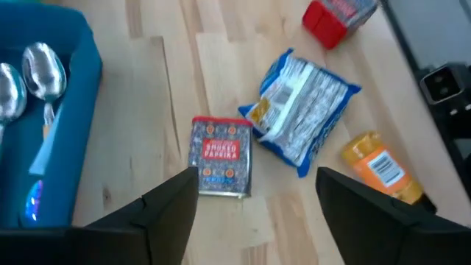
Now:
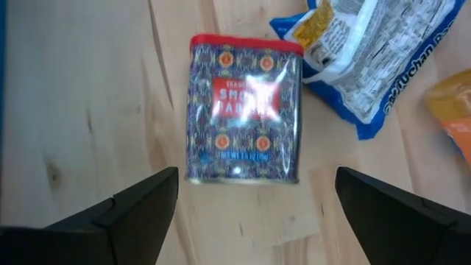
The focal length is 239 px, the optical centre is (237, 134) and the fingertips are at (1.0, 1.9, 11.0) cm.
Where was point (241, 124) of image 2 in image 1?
[217, 162]
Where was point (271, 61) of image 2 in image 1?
[234, 129]
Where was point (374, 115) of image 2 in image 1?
[303, 160]
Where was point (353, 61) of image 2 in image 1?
[282, 129]
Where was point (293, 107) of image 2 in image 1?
[246, 153]
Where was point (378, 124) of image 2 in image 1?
[306, 166]
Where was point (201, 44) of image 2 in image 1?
[197, 121]
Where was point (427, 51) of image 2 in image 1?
[332, 123]
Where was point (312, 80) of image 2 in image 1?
[262, 140]
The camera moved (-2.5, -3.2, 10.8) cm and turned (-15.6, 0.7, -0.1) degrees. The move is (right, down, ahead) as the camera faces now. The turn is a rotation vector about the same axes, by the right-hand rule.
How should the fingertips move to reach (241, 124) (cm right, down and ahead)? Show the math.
In image 1: (217, 162)
Lens distortion: small
Without the rotation = (217, 162) rotated by (15.6, -0.7, 0.1) degrees = (214, 96)
Disparity in y = 96 - 124 = -28 px
Pixels from centre = 96 - 134 = -38 px
Depth = (focal length * move down - pixels from centre * move ahead) / disparity = (239 * (-3.2) - (-38) * 10.8) / (-28) = (-764.8 - (-410.4)) / (-28) = -354.4 / (-28) = 12.7 cm
Right of the camera = (x - centre x) * depth / focal length = (241 - 237) * 12.7 / 239 = 0.2 cm
Down from the camera = (y - centre y) * depth / focal length = (124 - 134) * 12.7 / 239 = -0.5 cm
From the fingertips = (right, down, depth) - fingertips = (0.2, -0.5, 12.7) - (1.0, 1.9, 11.0) = (-0.8, -2.4, 1.7) cm
Would the fingertips close on that exact spot? no
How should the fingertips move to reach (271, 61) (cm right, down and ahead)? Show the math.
In image 1: (234, 129)
Lens distortion: small
Without the rotation = (234, 129) rotated by (15.6, -0.7, 0.1) degrees = (231, 62)
Disparity in x = 231 - 271 = -40 px
Pixels from centre = 231 - 237 = -6 px
Depth = (focal length * move right - pixels from centre * move ahead) / disparity = (239 * (-2.5) - (-6) * 10.8) / (-40) = (-597.5 - (-64.8)) / (-40) = -532.7 / (-40) = 13.3 cm
Right of the camera = (x - centre x) * depth / focal length = (271 - 237) * 13.3 / 239 = 1.9 cm
Down from the camera = (y - centre y) * depth / focal length = (61 - 134) * 13.3 / 239 = -4.1 cm
From the fingertips = (right, down, depth) - fingertips = (1.9, -4.1, 13.3) - (1.0, 1.9, 11.0) = (0.9, -6.0, 2.3) cm
Would the fingertips close on that exact spot? no
